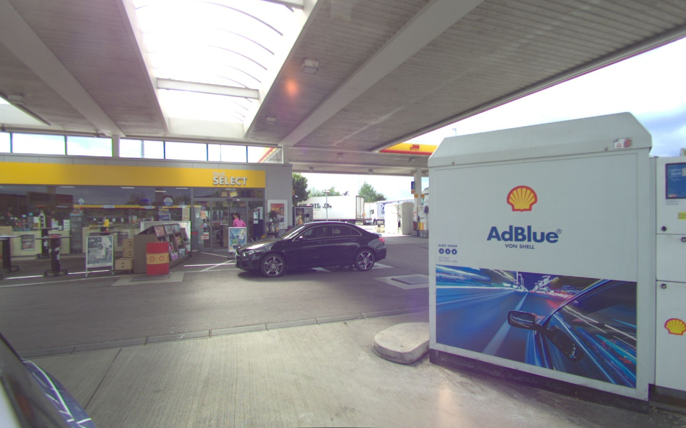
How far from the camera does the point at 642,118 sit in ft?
8.79

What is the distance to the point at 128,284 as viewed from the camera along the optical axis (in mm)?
8616

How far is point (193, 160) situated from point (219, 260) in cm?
505

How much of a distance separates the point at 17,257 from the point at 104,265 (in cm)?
662

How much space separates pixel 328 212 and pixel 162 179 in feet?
101

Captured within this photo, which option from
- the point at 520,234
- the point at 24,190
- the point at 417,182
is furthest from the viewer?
the point at 417,182

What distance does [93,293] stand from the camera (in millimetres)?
7545

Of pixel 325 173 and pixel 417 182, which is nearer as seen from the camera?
pixel 417 182

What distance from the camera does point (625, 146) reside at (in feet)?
8.91

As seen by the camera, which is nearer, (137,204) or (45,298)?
(45,298)

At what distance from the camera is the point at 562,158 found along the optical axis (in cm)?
297

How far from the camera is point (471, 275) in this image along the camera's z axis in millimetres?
9384

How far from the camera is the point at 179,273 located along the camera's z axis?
1031 cm

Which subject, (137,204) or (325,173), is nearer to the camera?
(137,204)

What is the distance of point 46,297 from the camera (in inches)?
290

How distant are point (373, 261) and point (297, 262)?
7.61 feet

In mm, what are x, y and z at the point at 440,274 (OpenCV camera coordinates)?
(2754, 1622, 9608)

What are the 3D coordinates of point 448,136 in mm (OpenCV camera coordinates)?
(1132, -761, 3624)

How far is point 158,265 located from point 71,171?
303 inches

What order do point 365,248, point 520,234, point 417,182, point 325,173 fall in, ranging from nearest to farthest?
point 520,234 < point 365,248 < point 417,182 < point 325,173

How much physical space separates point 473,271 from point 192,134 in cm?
1232

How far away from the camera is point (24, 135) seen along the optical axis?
46.1 ft

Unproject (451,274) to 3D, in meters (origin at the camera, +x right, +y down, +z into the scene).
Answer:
(3.09, 1.62, 9.63)
